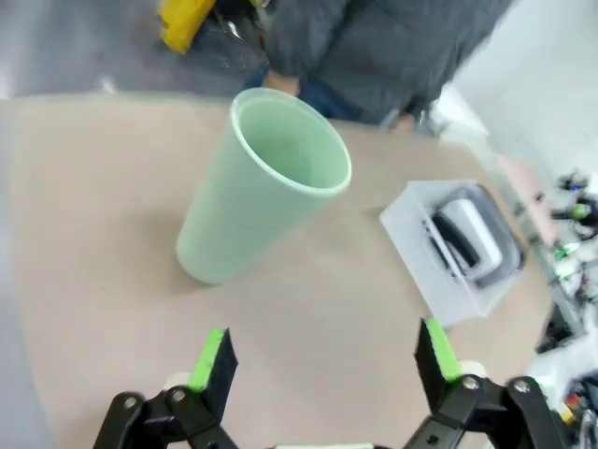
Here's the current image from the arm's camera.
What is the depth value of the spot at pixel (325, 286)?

37.1 cm or so.

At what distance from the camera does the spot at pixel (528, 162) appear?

Around 276.4 cm.

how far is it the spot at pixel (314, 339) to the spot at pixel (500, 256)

approx 39.5 cm

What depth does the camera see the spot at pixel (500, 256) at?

Somewhere near 52.6 cm.

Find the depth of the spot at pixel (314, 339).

Somewhere near 32.6 cm.

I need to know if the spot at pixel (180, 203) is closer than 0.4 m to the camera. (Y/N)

Y

